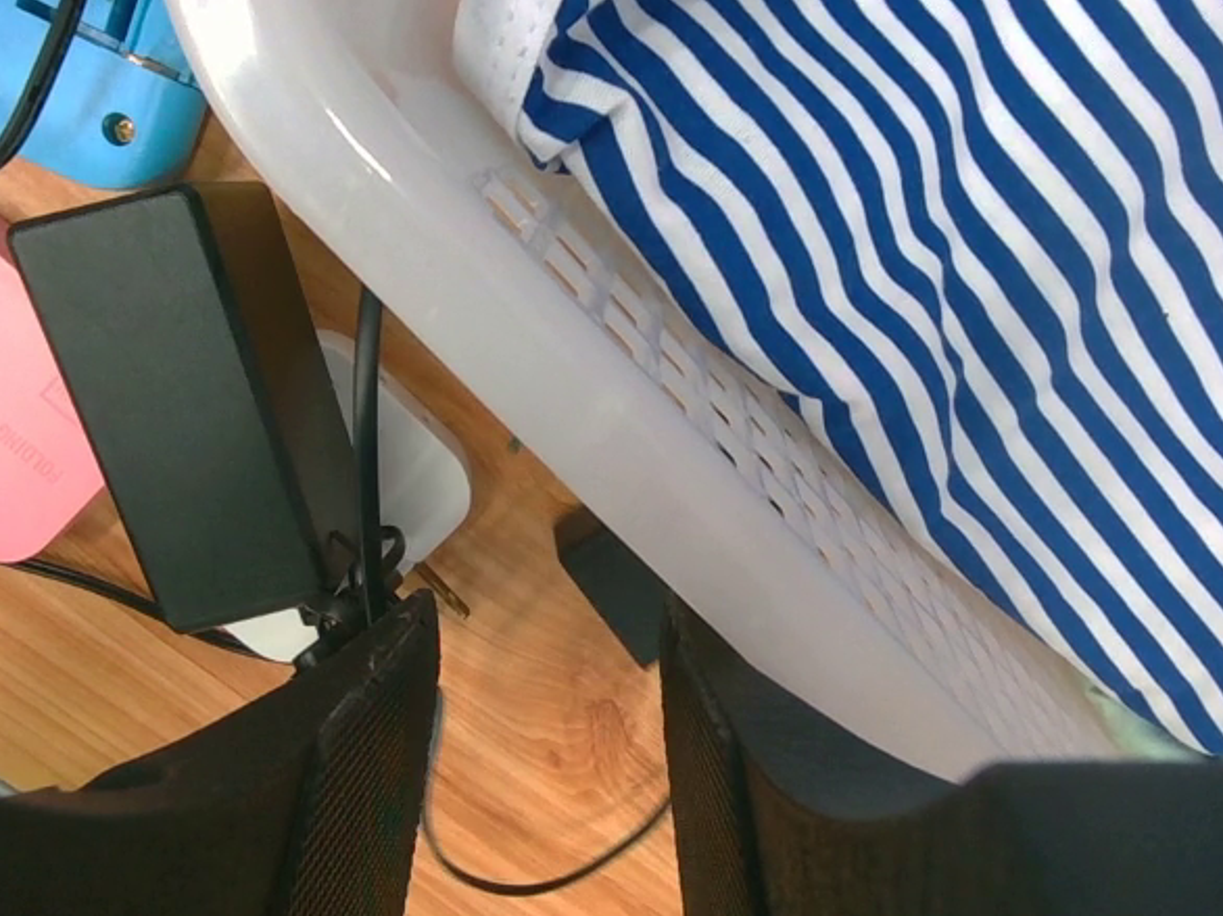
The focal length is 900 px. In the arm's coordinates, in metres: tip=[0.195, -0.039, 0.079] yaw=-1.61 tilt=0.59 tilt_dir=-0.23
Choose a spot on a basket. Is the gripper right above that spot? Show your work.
Basket: pixel (472, 236)
Where the gripper would land: (524, 494)
Offset right in the picture: about -0.010 m
Offset up in the picture: about 0.061 m
Picture right, in the arm's axes = (cos(yaw), sin(yaw)) = (cos(-1.61), sin(-1.61)) = (-0.039, -0.999)
Picture up, in the arm's axes = (-sin(yaw), cos(yaw)) = (0.999, -0.039)
Move = offset right * picture right + offset up * picture up = -0.010 * (-0.039, -0.999) + 0.061 * (0.999, -0.039) = (0.061, 0.008) m
Target = tip + move = (0.195, -0.039) + (0.061, 0.008) = (0.256, -0.031) m
Distance to move = sqrt(0.061^2 + 0.008^2) = 0.062 m
Lined up (within 0.02 m)? 0.062 >= 0.02, so no
